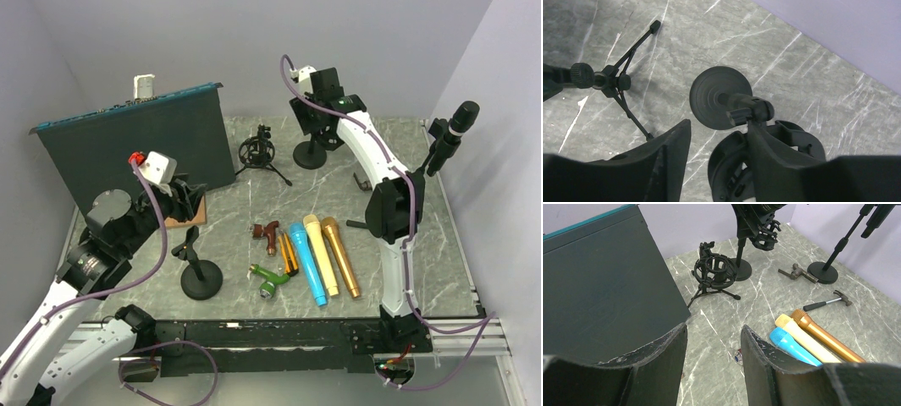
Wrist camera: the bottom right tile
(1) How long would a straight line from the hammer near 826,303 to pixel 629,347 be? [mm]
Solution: 580 millimetres.
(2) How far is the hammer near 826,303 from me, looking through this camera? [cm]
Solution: 58.4 centimetres.
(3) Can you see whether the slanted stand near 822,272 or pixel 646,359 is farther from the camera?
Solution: The slanted stand near 822,272.
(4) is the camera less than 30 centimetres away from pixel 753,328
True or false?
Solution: False.
